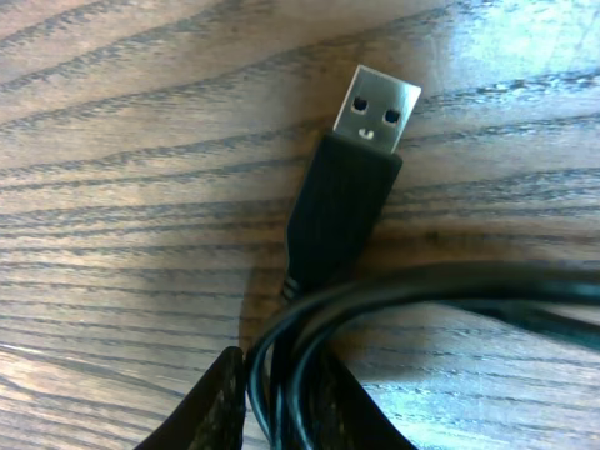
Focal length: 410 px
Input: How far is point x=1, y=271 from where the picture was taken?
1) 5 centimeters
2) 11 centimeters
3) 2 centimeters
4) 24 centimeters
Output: 2) 11 centimeters
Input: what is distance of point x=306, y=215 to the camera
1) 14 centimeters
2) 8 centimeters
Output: 2) 8 centimeters
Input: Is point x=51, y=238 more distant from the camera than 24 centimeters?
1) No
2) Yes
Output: 1) No
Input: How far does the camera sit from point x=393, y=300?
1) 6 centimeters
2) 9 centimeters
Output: 2) 9 centimeters
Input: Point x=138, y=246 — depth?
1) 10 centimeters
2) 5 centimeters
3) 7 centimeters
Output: 1) 10 centimeters
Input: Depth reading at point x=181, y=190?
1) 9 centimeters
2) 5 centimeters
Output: 1) 9 centimeters
